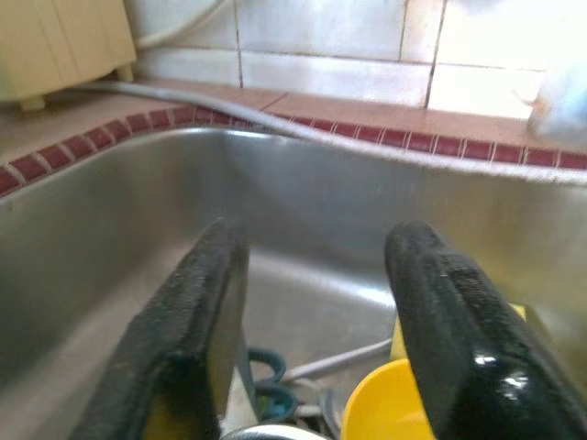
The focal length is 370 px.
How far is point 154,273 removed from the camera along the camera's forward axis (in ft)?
1.135

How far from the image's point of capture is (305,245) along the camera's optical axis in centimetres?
34.0

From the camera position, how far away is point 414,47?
1.006 feet

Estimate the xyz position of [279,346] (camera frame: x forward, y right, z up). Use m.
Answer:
(0.299, -0.011, -0.107)

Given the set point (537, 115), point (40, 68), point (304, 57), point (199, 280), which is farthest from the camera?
point (304, 57)

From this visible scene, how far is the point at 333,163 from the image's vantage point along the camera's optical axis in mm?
286

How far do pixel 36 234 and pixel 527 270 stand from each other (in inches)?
13.62

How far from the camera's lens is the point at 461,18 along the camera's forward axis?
0.283 meters

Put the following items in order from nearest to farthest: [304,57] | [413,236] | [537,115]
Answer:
[413,236]
[537,115]
[304,57]

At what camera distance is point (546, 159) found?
0.240 metres

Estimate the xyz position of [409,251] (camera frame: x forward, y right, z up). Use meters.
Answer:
(0.084, 0.027, -0.008)

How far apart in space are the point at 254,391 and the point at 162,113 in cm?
24.2

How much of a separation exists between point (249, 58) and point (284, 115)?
95mm

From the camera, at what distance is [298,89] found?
36.5cm

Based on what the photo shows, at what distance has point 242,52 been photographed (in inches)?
14.56

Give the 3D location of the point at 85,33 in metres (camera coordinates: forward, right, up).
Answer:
(0.330, -0.185, 0.162)

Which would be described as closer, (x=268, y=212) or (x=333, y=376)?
(x=333, y=376)

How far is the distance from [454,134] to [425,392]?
0.810ft

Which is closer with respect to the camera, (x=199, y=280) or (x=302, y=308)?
(x=199, y=280)

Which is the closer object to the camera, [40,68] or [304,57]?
[40,68]

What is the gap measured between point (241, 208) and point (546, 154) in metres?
0.241

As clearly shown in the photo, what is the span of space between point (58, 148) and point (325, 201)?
0.672 ft

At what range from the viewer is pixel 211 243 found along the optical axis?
0.080 m
